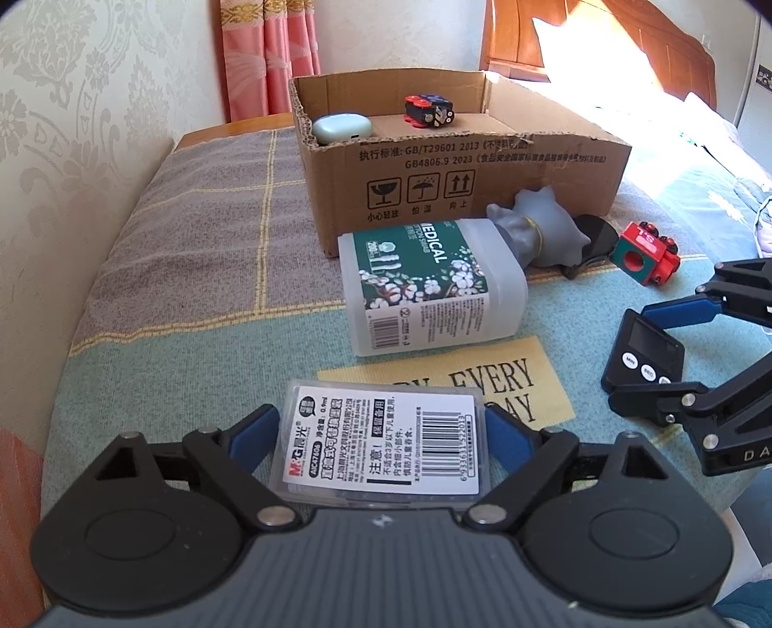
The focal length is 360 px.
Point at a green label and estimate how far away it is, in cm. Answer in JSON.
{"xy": [422, 262], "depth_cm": 16.3}
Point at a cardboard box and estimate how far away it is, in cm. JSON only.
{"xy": [507, 140], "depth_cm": 19.1}
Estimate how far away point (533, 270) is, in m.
0.226
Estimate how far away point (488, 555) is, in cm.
4.8
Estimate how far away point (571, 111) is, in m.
0.266
